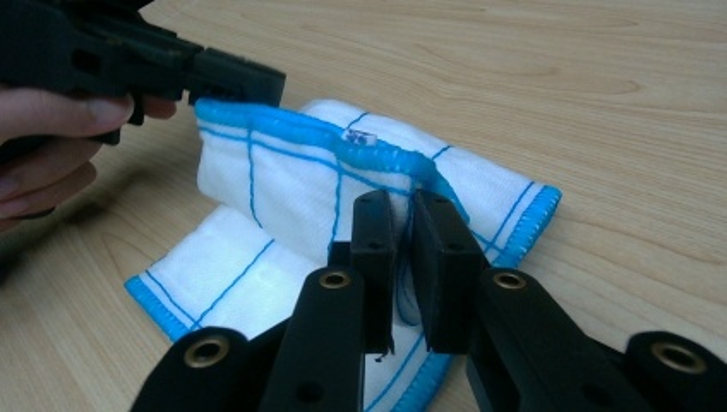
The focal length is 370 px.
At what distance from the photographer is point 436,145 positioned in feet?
0.541

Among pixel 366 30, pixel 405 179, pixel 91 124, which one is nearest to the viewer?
pixel 405 179

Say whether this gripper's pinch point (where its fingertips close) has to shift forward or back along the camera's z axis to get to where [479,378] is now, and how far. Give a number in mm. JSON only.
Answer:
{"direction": "back", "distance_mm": 43}

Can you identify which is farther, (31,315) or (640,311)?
(31,315)

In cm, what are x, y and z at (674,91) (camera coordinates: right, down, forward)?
(15.8, -5.8, 18.8)

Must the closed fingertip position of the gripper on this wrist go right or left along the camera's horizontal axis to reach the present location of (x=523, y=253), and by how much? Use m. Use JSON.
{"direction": "right", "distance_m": 0.050}

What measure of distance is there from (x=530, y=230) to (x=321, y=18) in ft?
0.921

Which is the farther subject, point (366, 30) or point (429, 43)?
point (366, 30)

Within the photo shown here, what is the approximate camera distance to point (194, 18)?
401 millimetres

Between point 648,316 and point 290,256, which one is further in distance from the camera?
point 290,256

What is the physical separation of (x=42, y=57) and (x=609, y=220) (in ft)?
0.746

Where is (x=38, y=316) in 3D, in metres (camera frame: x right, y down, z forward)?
(-0.161, 0.055, 0.184)

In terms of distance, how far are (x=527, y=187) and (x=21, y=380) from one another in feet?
0.756

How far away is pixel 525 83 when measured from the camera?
21.6 centimetres

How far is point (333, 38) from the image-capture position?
0.302 meters

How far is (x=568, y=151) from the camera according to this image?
17.8 cm

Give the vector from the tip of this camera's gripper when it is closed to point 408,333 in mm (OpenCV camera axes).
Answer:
(6, 34, 6)

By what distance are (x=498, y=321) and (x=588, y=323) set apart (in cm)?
9.0

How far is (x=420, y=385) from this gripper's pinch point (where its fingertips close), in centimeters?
5.5

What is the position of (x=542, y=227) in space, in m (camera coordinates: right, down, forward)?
(0.068, 0.008, 0.141)

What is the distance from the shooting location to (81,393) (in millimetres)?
153

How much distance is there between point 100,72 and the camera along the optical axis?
0.469 ft

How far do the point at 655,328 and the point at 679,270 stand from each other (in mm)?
26

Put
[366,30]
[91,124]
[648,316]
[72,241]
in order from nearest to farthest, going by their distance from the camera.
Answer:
[648,316] → [91,124] → [72,241] → [366,30]

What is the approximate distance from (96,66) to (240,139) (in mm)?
62

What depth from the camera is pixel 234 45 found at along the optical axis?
0.336m

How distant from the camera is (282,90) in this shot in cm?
17.8
